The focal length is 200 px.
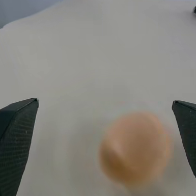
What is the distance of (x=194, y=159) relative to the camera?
0.274 ft

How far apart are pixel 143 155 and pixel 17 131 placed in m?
0.085

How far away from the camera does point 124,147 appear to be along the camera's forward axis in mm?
132

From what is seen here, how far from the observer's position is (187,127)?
0.091 m

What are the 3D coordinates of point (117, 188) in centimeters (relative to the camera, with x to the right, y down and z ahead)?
(1.2, 5.6, 12.5)

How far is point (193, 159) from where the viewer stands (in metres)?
0.084

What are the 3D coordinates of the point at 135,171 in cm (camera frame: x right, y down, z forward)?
(2.3, 4.6, 12.8)

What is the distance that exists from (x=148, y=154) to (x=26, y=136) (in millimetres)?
80

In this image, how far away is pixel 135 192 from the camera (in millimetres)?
123

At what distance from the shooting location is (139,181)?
126 millimetres

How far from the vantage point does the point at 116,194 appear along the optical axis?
12.2 cm

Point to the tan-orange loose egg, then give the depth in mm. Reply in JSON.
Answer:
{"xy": [135, 148], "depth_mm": 132}

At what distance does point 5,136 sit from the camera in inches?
2.55

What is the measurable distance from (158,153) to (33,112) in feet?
0.278
